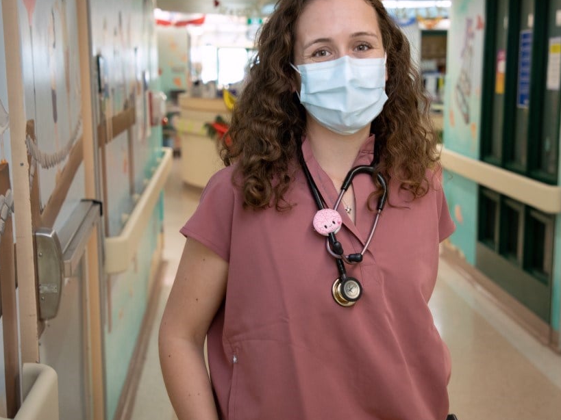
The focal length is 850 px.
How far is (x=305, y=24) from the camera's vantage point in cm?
169

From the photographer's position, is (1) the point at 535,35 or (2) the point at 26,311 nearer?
(2) the point at 26,311

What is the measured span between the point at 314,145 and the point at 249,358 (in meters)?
0.45

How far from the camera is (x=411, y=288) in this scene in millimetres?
1612

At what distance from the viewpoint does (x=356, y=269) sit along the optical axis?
1.57 m

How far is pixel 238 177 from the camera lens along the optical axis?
1618 millimetres

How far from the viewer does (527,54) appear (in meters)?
5.66

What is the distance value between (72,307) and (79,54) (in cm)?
86

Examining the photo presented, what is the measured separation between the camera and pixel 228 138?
72.3 inches

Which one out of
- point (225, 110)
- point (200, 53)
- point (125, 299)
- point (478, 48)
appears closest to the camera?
point (125, 299)

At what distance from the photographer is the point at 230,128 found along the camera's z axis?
5.92 feet

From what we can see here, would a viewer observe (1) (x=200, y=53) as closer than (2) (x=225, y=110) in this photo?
No

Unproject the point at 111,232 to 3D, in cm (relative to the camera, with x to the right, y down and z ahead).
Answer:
(-73, 10, 375)

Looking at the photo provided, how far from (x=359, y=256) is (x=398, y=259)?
10 centimetres

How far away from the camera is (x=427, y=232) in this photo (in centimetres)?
169

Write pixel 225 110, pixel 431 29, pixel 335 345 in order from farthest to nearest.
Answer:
1. pixel 431 29
2. pixel 225 110
3. pixel 335 345

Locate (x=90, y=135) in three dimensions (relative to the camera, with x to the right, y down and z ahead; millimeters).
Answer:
(-667, -261, 3037)

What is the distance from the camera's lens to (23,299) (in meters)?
1.66

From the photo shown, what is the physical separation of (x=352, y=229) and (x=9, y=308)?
65 cm

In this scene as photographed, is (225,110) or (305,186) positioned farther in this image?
(225,110)

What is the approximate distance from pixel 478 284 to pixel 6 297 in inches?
211

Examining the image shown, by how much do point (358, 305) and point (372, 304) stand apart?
28mm

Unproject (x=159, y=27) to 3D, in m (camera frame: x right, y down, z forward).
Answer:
(-2.70, -4.08, 19.29)
